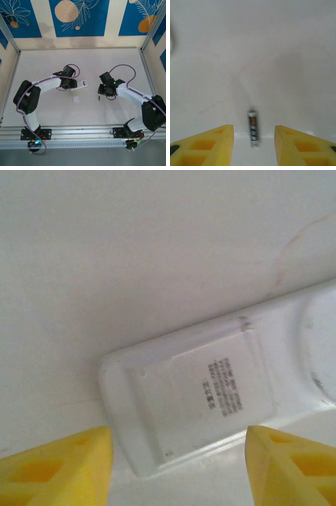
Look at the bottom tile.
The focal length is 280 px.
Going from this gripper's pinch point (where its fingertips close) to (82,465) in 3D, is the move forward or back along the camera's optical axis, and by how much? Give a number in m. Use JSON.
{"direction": "back", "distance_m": 0.026}

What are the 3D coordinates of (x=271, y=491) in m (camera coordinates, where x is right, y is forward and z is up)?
(0.027, 0.071, -0.040)

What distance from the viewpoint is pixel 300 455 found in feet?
0.229

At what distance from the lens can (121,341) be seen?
0.388 ft

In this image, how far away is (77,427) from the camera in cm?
11.8

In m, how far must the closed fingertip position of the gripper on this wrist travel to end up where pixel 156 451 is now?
0.021

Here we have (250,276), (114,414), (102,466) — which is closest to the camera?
(102,466)

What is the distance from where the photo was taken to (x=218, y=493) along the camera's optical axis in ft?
0.444

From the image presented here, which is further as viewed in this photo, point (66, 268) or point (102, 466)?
point (66, 268)

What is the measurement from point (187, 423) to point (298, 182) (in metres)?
0.121

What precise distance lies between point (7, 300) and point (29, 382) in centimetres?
3.4

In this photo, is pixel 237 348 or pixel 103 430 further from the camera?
pixel 237 348

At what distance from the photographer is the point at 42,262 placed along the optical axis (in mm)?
109

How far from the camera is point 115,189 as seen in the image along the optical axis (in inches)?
4.38

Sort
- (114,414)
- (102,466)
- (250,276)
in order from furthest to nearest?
(250,276) → (114,414) → (102,466)

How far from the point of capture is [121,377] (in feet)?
0.339

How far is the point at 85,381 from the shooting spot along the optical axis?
0.384 feet

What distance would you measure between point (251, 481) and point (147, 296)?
8.0 cm

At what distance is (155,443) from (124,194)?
10.2 cm

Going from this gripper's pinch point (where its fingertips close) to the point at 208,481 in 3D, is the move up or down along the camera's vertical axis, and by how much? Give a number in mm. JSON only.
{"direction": "down", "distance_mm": 36}

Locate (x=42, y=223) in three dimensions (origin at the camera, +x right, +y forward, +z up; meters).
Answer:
(-0.049, 0.107, 0.045)

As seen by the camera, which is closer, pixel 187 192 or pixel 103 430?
pixel 103 430

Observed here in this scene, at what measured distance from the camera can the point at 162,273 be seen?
0.389 ft

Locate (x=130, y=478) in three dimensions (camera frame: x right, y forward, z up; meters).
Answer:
(-0.017, 0.125, -0.064)

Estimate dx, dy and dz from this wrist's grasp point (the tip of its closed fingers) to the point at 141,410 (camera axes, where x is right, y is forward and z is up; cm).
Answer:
(-1.4, 1.3, 0.7)

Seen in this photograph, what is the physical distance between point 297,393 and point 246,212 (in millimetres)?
84

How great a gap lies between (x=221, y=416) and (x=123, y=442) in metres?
0.041
